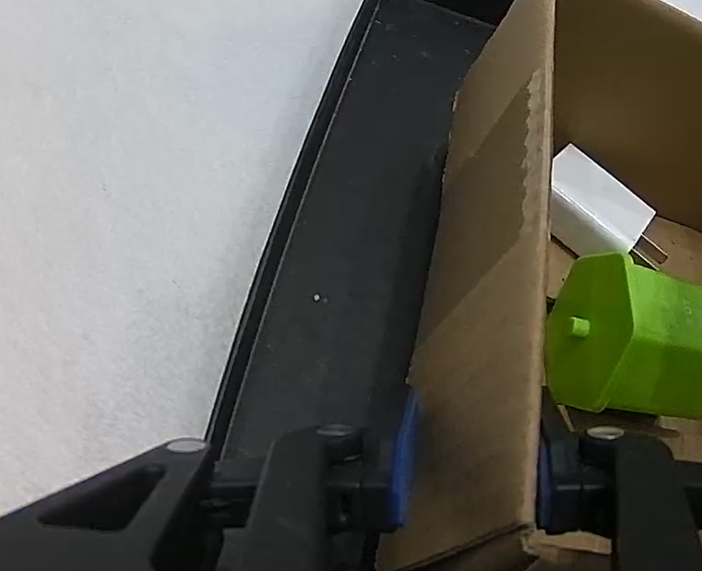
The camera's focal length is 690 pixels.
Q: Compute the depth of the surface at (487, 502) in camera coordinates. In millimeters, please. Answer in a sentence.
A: The surface at (487, 502) sits 115 millimeters from the camera.
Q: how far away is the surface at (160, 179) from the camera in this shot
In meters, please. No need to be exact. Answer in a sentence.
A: The estimated depth of the surface at (160, 179) from the camera is 0.24 meters.
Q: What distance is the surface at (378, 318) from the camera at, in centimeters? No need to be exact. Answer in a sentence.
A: From the lens, the surface at (378, 318) is about 23 centimeters away.
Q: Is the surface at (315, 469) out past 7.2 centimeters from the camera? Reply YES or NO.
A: YES
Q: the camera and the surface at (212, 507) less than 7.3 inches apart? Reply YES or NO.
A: YES
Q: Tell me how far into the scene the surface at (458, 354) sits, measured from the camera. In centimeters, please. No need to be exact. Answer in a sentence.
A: The distance between the lens and the surface at (458, 354) is 16 centimeters.
